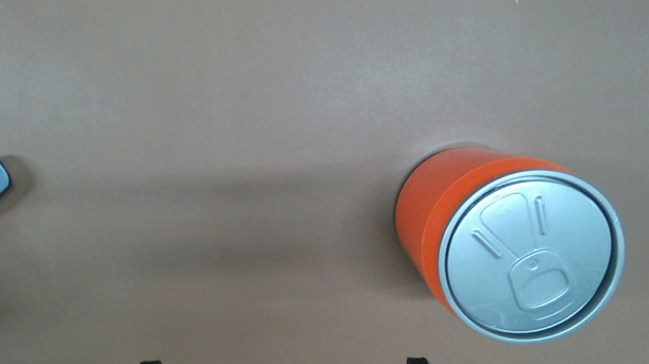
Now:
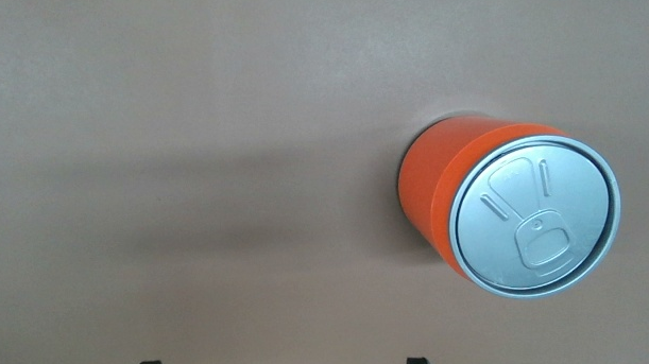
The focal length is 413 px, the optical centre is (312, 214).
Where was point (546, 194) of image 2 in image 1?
[542, 233]
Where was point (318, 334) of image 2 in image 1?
out of view
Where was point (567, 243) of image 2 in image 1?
[566, 286]
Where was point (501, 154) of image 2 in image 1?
[494, 188]
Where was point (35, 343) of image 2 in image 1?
[24, 361]
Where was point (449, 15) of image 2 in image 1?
[450, 46]
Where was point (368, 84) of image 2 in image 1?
[366, 112]
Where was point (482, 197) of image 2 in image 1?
[474, 233]
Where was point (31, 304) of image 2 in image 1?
[22, 321]
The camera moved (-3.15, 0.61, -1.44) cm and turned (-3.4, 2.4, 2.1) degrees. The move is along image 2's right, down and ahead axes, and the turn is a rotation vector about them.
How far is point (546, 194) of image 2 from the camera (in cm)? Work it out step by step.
Same point in image 1: (542, 233)
Lens distortion: small
Corrected for the turn = (542, 233) rotated by (3.4, -2.4, -2.1) degrees = (520, 200)
Shift in x = 520 - 546 = -26 px
Pixels from centre = 520 - 312 = 208 px
Depth = (focal length × move right - pixels from centre × move ahead) / shift = (413 × (-3.15) - 208 × (-1.44)) / (-26) = (-1300.95 - (-299.52)) / (-26) = -1001.43 / (-26) = 38.5 cm
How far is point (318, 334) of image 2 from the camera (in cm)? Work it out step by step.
Same point in image 1: out of view, so can't triangulate
Depth ≈ 66.1 cm
